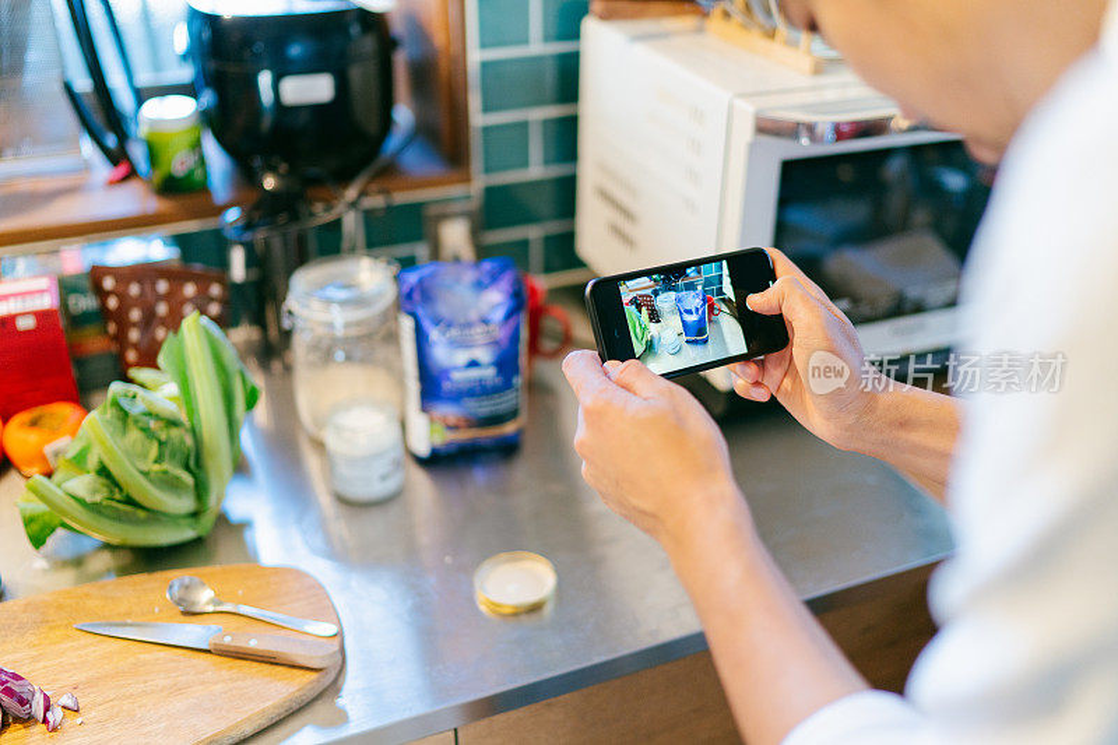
Query: Exceeds 2 inches in width: the glass jar located at <343, 337>?
Result: Yes.
Query: longest dimension the metal spoon located at <211, 604>
[inches] Tell me briefly.
Result: Approximately 5.0 inches.
Query: Determine the length of the kitchen knife located at <222, 640>. [inches] Tell me briefly.
Result: Approximately 7.3 inches.
Query: the plastic bag of flour located at <461, 355> how wide
[inches] Tell me briefly.
Result: 4.0 inches or so.
